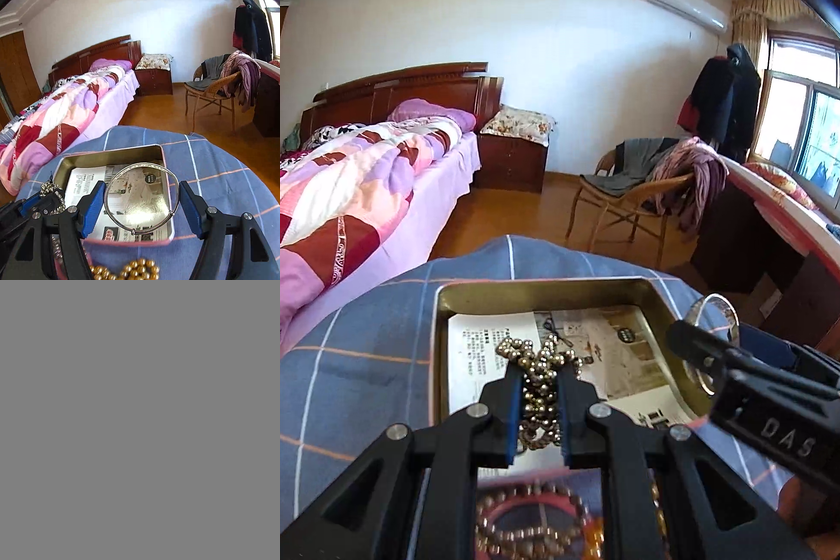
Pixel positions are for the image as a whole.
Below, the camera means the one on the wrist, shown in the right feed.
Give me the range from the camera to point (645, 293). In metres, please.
0.256 m

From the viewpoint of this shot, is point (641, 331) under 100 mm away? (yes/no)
no

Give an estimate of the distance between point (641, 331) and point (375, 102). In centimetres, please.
248.2 cm

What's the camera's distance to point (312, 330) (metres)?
0.161 m

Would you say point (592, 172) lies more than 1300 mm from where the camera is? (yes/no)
yes

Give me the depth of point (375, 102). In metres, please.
1.400 m

